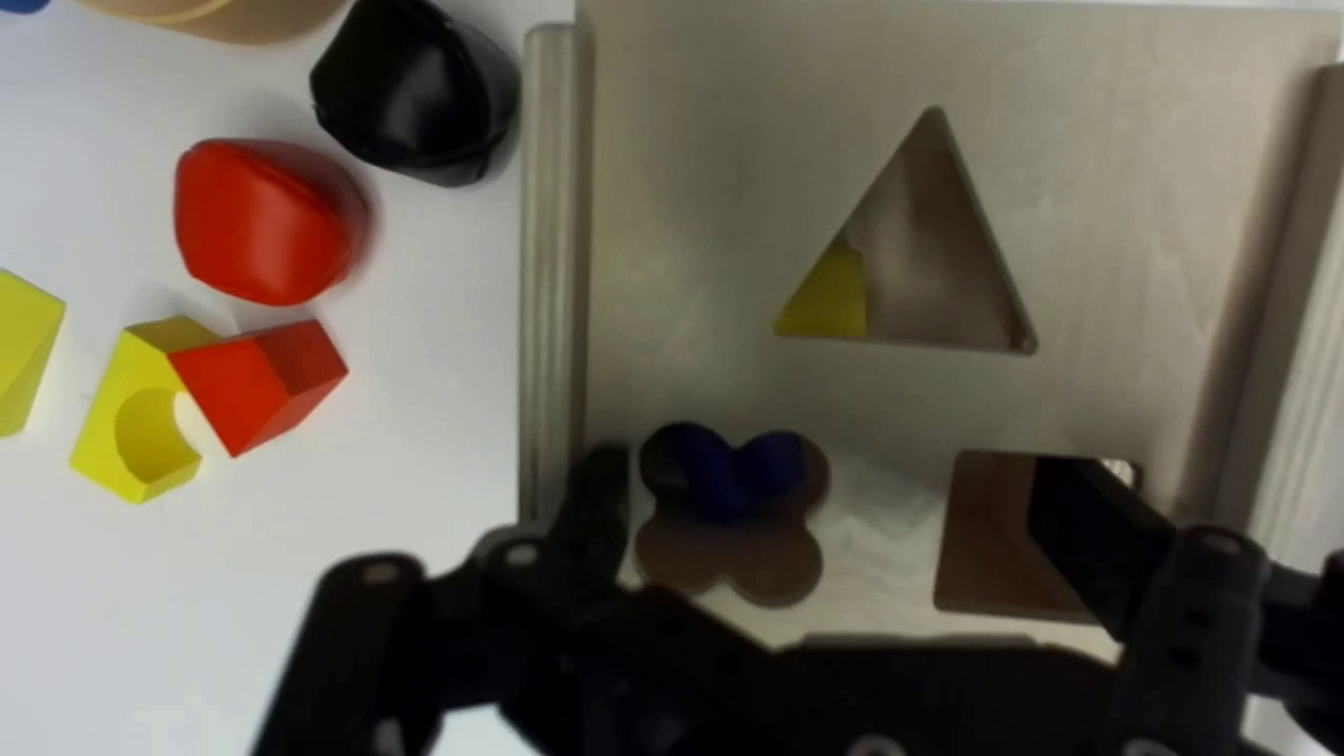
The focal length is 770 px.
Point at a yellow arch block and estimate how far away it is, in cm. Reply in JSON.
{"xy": [138, 458], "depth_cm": 28.6}
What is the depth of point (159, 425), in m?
0.297
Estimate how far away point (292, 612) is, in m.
0.329
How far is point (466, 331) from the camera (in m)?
0.290
